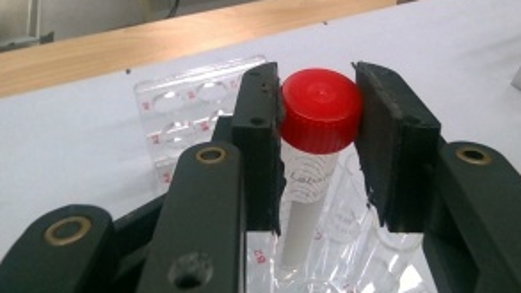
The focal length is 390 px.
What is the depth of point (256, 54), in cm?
35.4
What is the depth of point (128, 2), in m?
1.77
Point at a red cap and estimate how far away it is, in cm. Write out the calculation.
Position in the image: (320, 95)
Opposite edges: (287, 110), (360, 113)
Span in pixels = sqrt((360 - 287)**2 + (113 - 110)**2) = 73 px
Actual span ~ 1.9 cm
Distance = focal length * actual span / span in pixels = 390 * 1.9 / 73 = 10.2 cm
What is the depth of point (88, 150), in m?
0.27
